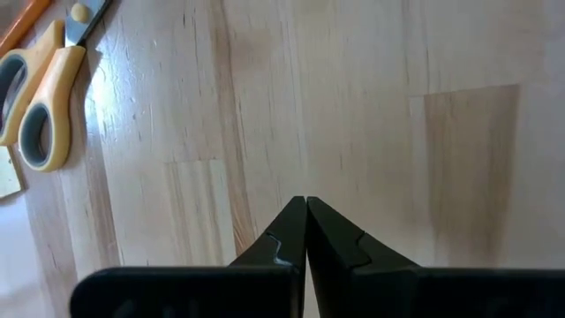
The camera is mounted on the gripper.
In the real scene, pixel column 366, row 250 and pixel column 538, row 178 are separated by 3.3 in, point to point.
The distance between the lens and pixel column 532, row 24 is 3.9 in.
In camera coordinates, pixel column 83, row 180 has a depth of 7.4 in.
The straight-line distance between pixel column 259, row 84 and pixel column 532, row 24 is 4.2 in.
Pixel column 362, row 19 sits 4.6 in from the camera.
In this image, the depth of pixel column 538, row 178 is roughly 4.1 in.
Measured from the camera, pixel column 366, row 250 is 2.6 in away.
The camera sees pixel column 513, row 79 at a depth of 4.0 in.
